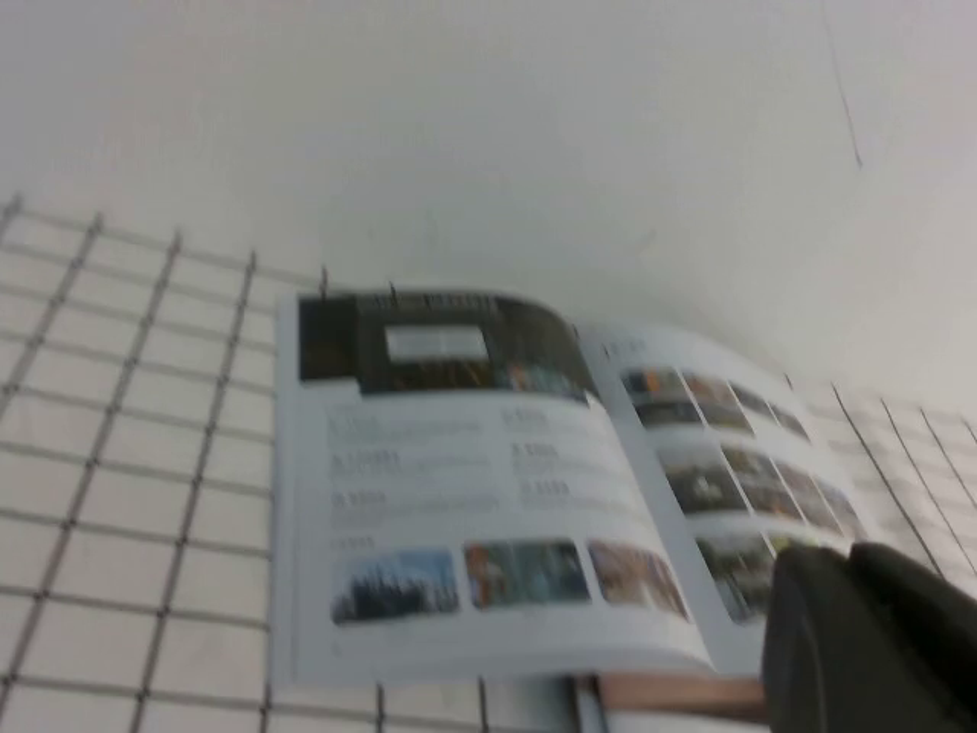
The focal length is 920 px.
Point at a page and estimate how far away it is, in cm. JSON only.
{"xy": [466, 533], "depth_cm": 46.7}
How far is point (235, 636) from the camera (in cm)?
41.1
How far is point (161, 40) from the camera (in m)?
0.56
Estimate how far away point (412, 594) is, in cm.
43.8
